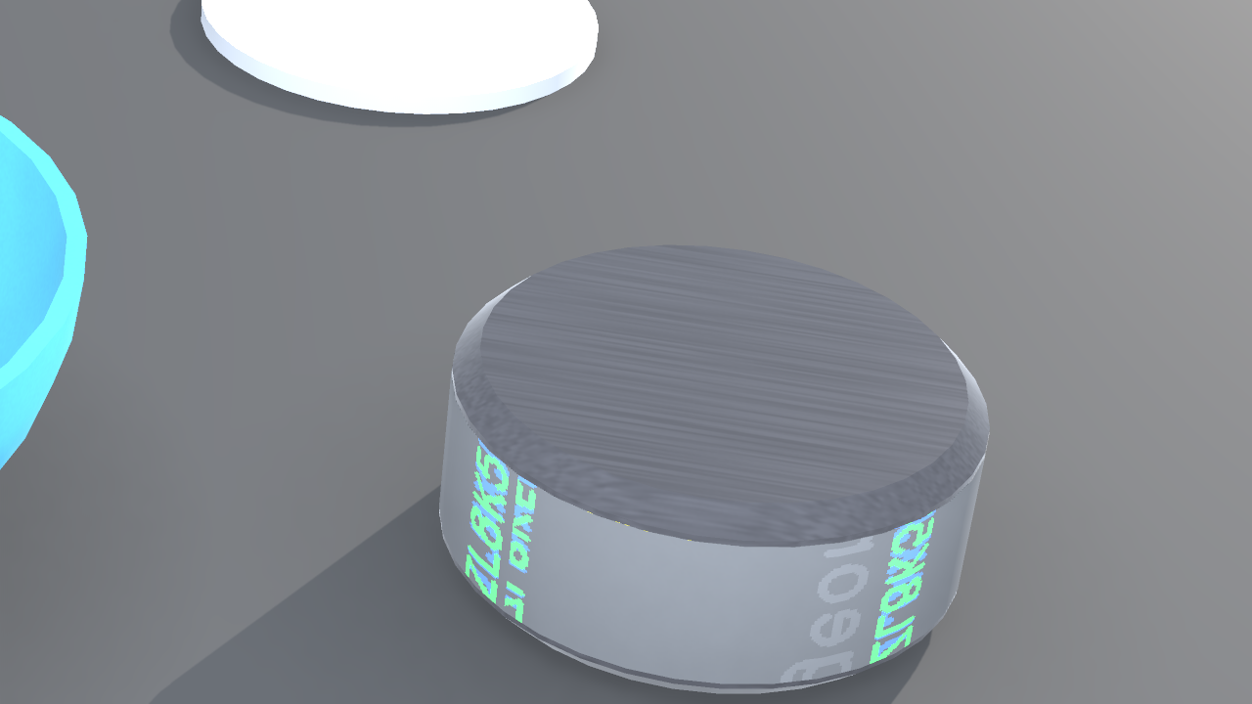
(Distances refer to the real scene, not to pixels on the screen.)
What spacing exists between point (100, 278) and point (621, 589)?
0.14 metres

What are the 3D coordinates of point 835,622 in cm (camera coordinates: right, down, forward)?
(3.1, 4.0, 42.7)

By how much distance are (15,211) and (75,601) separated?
0.212ft

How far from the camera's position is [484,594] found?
1.445ft

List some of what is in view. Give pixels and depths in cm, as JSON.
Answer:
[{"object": "can", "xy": [710, 467], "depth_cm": 42.3}]

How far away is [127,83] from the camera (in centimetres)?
58.9

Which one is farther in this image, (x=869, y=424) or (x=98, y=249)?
(x=98, y=249)

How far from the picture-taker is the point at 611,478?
41.8 centimetres

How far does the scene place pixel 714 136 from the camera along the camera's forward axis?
0.60m

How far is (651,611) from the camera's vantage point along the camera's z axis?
16.62 inches

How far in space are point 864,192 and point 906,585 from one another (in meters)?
0.17

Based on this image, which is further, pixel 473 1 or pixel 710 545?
pixel 473 1

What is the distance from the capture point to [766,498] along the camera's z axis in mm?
417

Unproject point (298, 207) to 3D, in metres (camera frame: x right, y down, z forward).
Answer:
(-0.063, -0.028, 0.551)

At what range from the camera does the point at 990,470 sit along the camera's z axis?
1.628ft

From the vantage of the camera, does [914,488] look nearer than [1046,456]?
Yes

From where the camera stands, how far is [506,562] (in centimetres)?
43.3

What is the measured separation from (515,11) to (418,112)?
0.167ft
